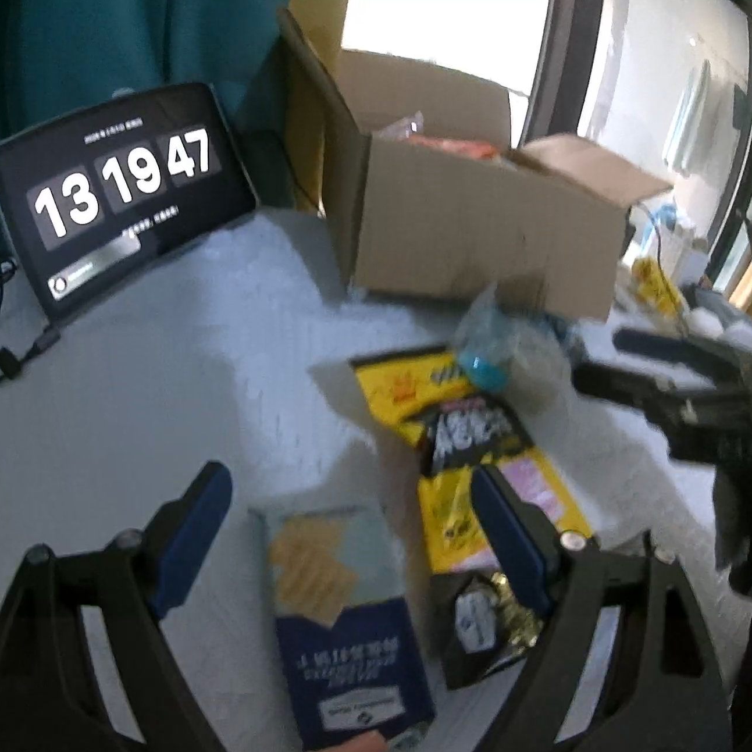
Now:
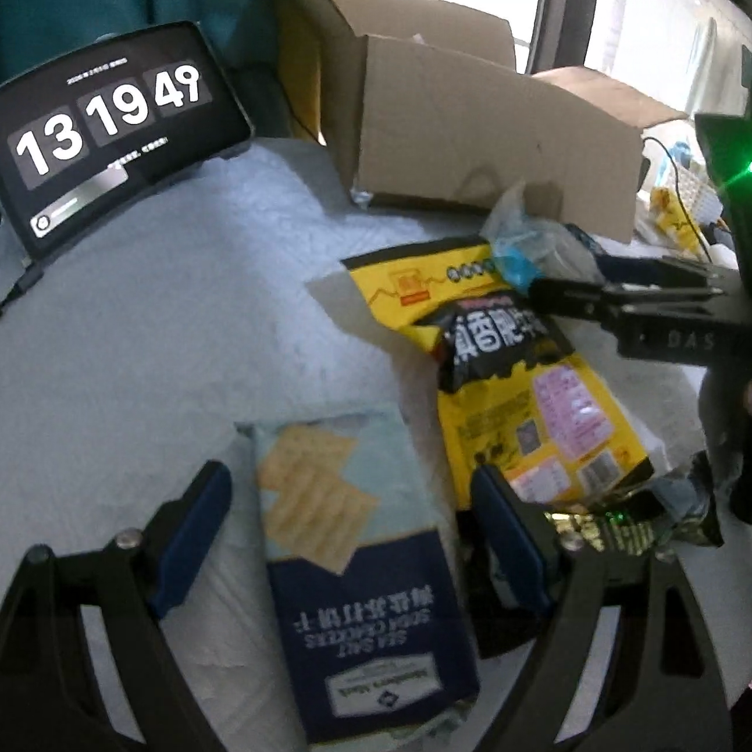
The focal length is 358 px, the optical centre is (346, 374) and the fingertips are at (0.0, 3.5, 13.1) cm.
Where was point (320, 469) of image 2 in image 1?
[317, 550]
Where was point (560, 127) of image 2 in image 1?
[545, 219]
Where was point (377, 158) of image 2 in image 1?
[373, 256]
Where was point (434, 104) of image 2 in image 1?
[428, 203]
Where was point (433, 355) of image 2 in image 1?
[417, 447]
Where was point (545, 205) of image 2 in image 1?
[527, 295]
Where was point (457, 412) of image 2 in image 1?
[434, 494]
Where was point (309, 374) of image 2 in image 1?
[308, 466]
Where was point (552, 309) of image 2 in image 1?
[520, 407]
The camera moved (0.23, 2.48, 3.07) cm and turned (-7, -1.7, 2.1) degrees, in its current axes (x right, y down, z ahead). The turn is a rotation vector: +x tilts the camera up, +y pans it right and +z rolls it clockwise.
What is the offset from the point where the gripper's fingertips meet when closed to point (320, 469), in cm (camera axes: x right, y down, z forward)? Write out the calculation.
Match in image 1: (317, 550)
Lens distortion: too large to triangulate
Depth ≈ 10.7 cm
Right of the camera = (x - centre x) * depth / focal length = (320 - 346) * 10.7 / 358 = -0.8 cm
Down from the camera = (y - centre y) * depth / focal length = (469 - 374) * 10.7 / 358 = 2.8 cm
From the fingertips = (right, down, depth) - fingertips = (-0.8, 2.8, 10.7) - (0.0, 3.5, 13.1) = (-0.8, -0.7, -2.4) cm
Between the fingers? maybe
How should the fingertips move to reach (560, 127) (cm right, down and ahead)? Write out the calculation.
Match in image 1: (545, 219)
Lens distortion: too large to triangulate
Depth ≈ 17.7 cm
Right of the camera ≈ 15.6 cm
Down from the camera ≈ -18.0 cm
From the fingertips = (right, down, depth) - fingertips = (15.6, -18.0, 17.7) - (0.0, 3.5, 13.1) = (15.6, -21.5, 4.6) cm
Between the fingers? no
